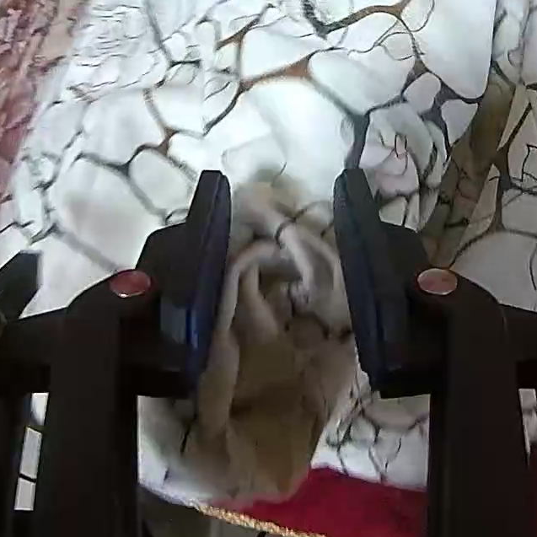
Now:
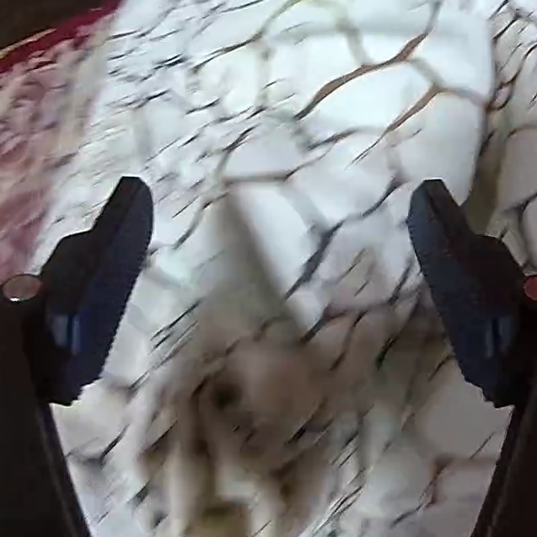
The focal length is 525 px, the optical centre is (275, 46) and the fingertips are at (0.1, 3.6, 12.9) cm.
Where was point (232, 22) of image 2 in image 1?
out of view
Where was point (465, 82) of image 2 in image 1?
out of view
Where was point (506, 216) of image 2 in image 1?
[532, 91]
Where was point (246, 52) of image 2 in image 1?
out of view
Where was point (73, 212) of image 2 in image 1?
[70, 94]
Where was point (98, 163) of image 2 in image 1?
[102, 44]
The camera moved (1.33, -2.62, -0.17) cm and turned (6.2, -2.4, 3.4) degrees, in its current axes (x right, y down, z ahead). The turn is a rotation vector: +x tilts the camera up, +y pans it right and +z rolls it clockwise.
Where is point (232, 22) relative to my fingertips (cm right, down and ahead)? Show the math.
Same point in image 1: out of view, so can't triangulate
Estimated depth ≈ 21.6 cm
Right of the camera = (x − centre x) × depth / focal length = (232 − 275) × 21.6 / 525 = -1.8 cm
Down from the camera = (y − centre y) × depth / focal length = (22 − 46) × 21.6 / 525 = -1.0 cm
From the fingertips = (right, down, depth) − fingertips = (-1.8, -1.0, 21.6) − (0.1, 3.6, 12.9) = (-1.9, -4.6, 8.7) cm
Would closing now pinch that exact spot? no
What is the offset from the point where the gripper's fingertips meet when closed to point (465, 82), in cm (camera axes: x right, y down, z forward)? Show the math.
Same point in image 1: out of view, so can't triangulate
Estimated depth ≈ 16.5 cm
Right of the camera ≈ 6.3 cm
Down from the camera ≈ 1.2 cm
From the fingertips = (right, down, depth) − fingertips = (6.3, 1.2, 16.5) − (0.1, 3.6, 12.9) = (6.2, -2.4, 3.6) cm
Would closing now pinch that exact spot? no
